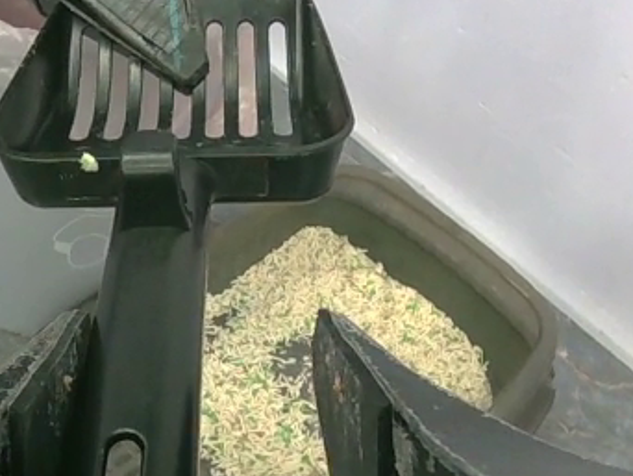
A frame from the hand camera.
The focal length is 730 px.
How far does point <128, 102> lie from the point of view of this shot in centimetres? Return JSON.
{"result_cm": 24.5}
Under 40 cm from the camera, point <274, 184>? Return JSON.
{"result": true}
how far between point <310, 187> and point <411, 445>
In centimetres, please. Return JSON.
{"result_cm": 11.9}
If I'm looking through this camera, how far away is point <474, 176> in centimetres? Return JSON.
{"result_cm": 76.2}
which one is more distant point <310, 187> or point <165, 65>
Return JSON.
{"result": "point <165, 65>"}
closest to cam between point <411, 445> and point <200, 163>? Return JSON.
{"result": "point <411, 445>"}
